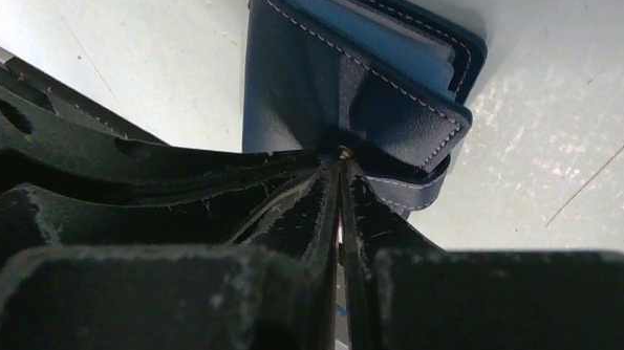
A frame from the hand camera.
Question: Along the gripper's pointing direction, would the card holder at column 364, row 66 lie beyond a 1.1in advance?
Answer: no

